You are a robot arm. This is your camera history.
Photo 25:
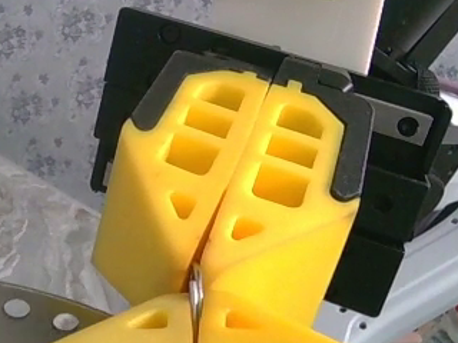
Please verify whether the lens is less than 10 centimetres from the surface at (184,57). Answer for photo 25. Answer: No.
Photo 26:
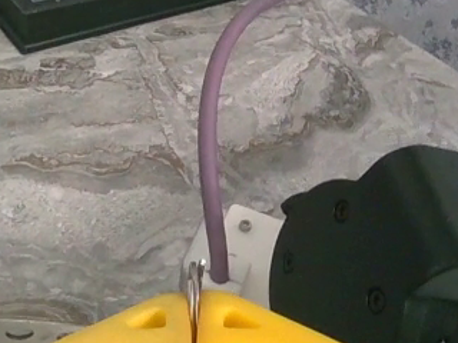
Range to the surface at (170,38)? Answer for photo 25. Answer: I'd estimate 15.8 centimetres.
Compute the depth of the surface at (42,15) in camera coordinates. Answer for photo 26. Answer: It's about 46.2 centimetres away.
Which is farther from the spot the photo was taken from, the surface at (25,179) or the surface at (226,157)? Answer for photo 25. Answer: It would be the surface at (25,179).
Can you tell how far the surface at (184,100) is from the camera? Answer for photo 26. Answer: It's about 49.4 centimetres away.
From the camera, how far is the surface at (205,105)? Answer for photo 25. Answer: Depth: 12.7 centimetres.
